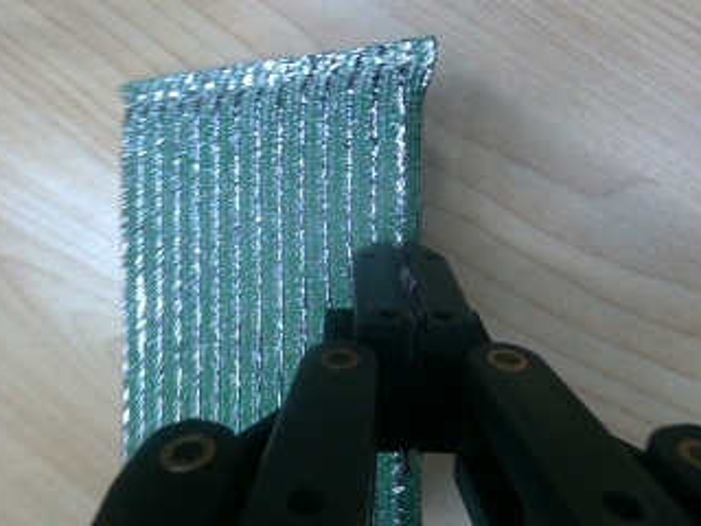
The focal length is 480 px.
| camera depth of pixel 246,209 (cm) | 12.4 |
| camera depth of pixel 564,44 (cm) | 13.5 |
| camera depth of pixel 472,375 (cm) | 7.1 |
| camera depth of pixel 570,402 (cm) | 6.3 |
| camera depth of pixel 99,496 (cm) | 15.3 |
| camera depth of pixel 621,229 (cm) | 13.5 |
